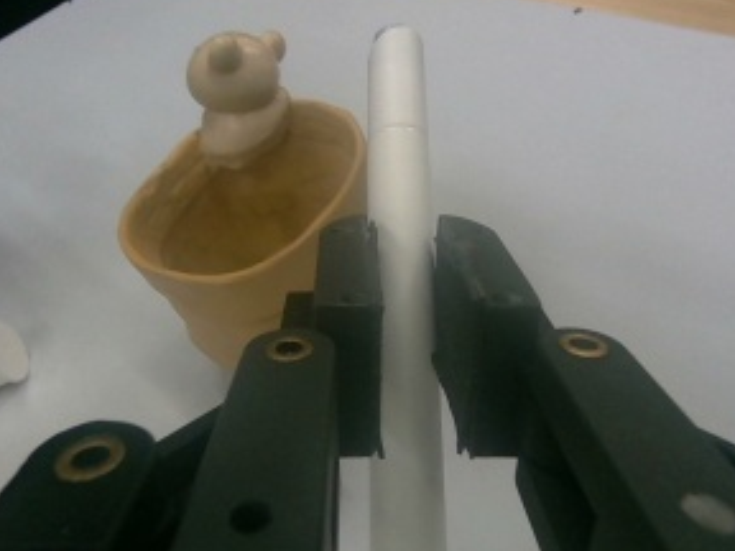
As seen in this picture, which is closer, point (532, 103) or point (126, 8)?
point (532, 103)

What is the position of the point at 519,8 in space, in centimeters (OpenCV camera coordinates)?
(9.2, -16.2, 33.3)

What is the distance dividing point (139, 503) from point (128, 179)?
0.931ft

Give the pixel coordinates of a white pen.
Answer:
(394, 116)

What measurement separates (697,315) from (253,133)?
0.529 feet

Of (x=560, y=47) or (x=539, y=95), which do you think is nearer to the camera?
(x=539, y=95)

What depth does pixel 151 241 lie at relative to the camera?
0.164m

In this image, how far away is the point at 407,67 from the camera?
15.5cm

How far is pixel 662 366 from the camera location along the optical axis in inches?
7.19

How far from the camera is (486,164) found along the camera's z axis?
25.6 centimetres

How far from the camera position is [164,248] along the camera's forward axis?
170 mm

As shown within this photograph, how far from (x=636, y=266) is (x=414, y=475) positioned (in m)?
0.162

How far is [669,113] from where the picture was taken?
10.00 inches

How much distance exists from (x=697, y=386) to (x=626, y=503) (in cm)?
15.5

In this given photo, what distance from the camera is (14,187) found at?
315 millimetres

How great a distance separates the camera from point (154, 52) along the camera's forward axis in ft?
1.267

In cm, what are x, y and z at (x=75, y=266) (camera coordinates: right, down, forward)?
(-14.0, -0.4, 26.4)

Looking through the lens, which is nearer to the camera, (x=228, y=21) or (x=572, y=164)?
(x=572, y=164)
